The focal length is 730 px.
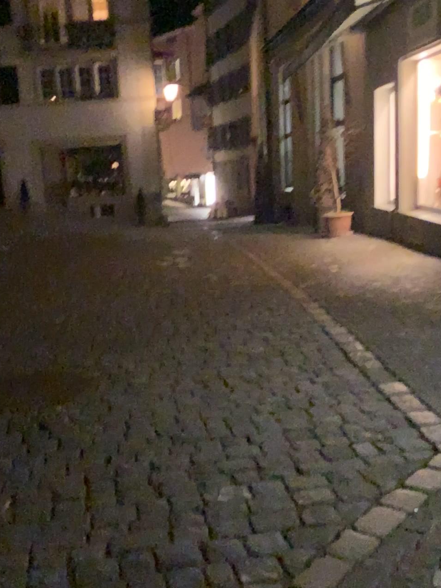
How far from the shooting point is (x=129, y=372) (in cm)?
469

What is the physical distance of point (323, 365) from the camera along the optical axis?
15.2 ft

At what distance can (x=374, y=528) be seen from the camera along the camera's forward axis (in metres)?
2.68

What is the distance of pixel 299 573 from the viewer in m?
2.43

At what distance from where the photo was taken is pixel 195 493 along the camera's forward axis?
304cm

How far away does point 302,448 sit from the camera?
135 inches

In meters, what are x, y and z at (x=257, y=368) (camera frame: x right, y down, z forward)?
(0.24, 0.48, 4.66)

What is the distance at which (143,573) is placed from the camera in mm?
2476

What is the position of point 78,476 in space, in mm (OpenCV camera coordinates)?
(-644, 824, 3248)

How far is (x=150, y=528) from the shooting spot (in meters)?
2.77

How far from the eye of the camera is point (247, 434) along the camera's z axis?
143 inches
